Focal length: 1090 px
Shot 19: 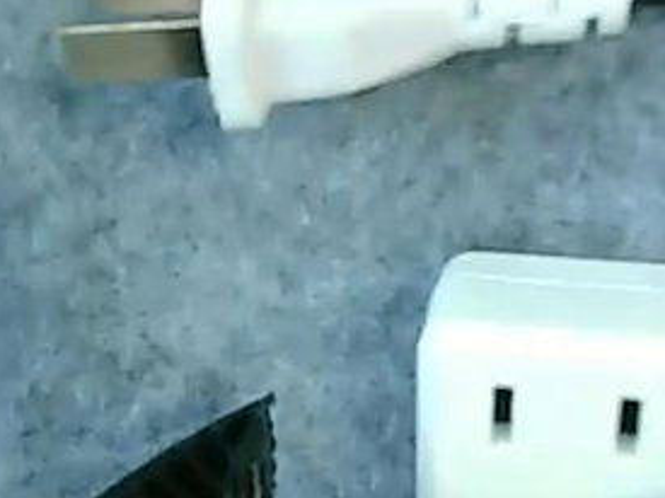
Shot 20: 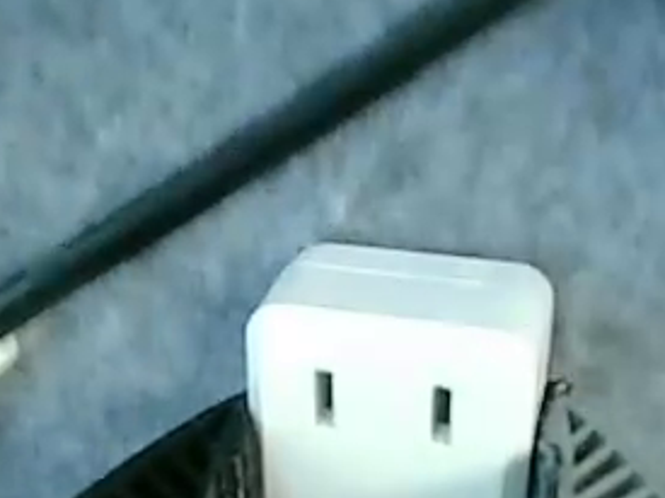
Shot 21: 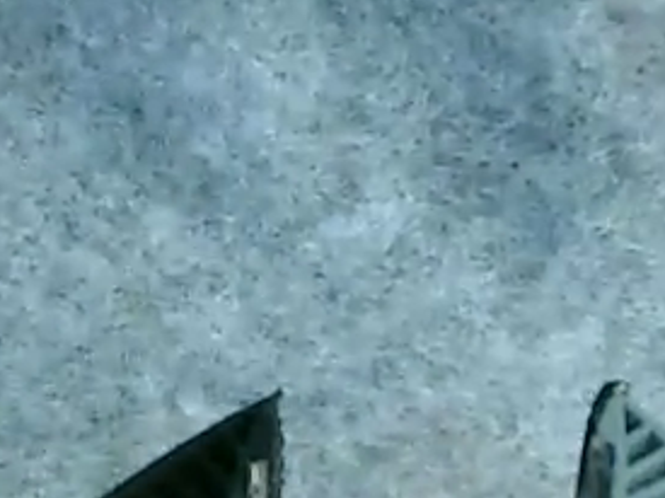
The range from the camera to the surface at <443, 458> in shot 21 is 16 cm.
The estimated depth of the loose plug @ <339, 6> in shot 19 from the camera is 12 cm.
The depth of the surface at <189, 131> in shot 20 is 14 cm.
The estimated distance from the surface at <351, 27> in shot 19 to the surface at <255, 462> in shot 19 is 5 cm.
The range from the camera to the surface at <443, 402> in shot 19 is 13 cm.
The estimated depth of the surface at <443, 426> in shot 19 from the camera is 13 cm.
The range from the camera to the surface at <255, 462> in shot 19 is 12 cm.
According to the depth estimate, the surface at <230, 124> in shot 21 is 15 cm from the camera.
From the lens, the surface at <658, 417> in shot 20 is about 16 cm away.
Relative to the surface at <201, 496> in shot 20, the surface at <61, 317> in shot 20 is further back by 4 cm.
